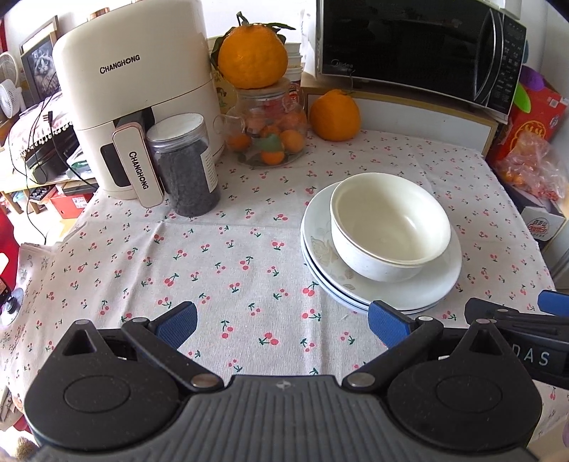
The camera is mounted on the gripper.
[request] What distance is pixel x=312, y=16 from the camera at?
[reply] 35.1 cm
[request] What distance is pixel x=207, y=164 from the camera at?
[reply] 30.1 cm
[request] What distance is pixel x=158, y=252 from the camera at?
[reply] 29.6 cm
